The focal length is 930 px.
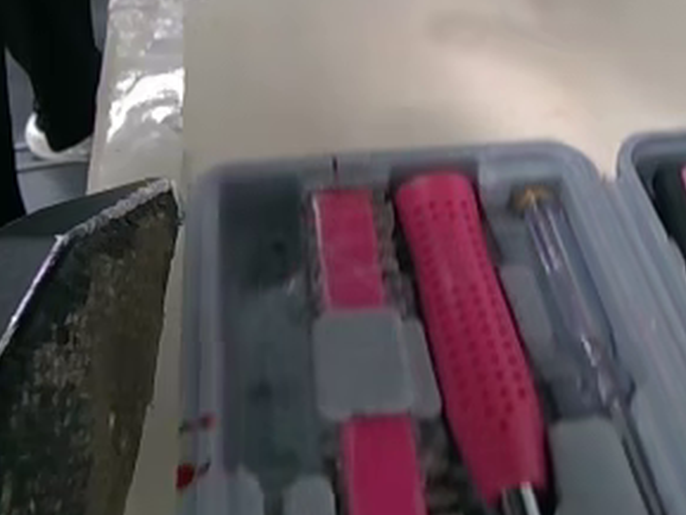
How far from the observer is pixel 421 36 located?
14.28 inches

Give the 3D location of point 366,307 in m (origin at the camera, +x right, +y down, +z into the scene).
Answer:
(0.006, 0.012, 0.237)

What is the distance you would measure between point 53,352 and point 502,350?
16.6 cm

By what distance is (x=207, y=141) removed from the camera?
32.0 cm

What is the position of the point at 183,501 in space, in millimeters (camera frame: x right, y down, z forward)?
(-33, 51, 206)

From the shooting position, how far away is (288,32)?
0.366 meters

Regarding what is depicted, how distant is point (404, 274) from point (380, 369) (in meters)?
0.036

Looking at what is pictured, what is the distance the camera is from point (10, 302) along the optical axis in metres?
0.069

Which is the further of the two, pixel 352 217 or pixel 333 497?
pixel 352 217

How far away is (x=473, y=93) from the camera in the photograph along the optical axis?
33.8cm

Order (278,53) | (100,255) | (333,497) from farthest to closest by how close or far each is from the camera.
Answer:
(278,53) → (333,497) → (100,255)

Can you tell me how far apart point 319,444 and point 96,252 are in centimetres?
14.7

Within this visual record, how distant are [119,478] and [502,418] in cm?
14.0

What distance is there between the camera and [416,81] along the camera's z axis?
1.123 ft

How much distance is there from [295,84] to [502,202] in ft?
0.368

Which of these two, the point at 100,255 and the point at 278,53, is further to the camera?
the point at 278,53

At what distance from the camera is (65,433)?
73 millimetres

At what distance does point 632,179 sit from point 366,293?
8.6 centimetres

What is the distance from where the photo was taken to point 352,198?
261 mm

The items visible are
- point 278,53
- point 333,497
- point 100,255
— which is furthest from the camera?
point 278,53

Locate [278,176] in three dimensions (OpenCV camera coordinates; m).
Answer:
(-0.018, -0.024, 0.268)

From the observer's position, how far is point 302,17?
373 millimetres

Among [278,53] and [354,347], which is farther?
[278,53]
